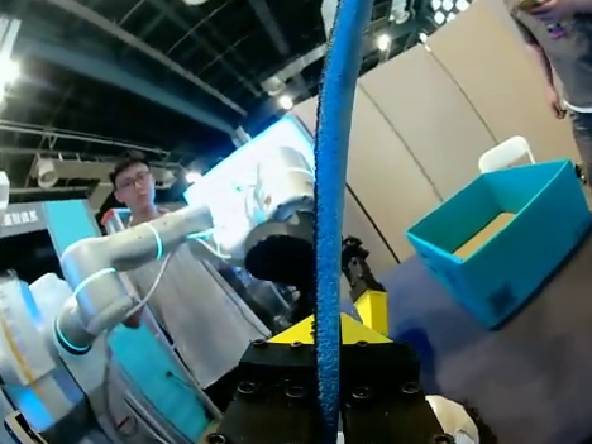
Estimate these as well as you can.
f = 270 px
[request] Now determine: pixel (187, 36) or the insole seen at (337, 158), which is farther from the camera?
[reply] Pixel (187, 36) lies farther out.
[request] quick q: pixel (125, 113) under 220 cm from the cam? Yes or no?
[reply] No.
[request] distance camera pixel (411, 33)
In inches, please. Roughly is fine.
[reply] It's roughly 171 in from the lens.
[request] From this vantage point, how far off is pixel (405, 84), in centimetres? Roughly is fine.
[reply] 199 cm from the camera.
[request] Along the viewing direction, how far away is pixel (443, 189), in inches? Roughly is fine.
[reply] About 81 in from the camera.
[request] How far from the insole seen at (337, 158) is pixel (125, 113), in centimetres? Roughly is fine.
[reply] ~563 cm
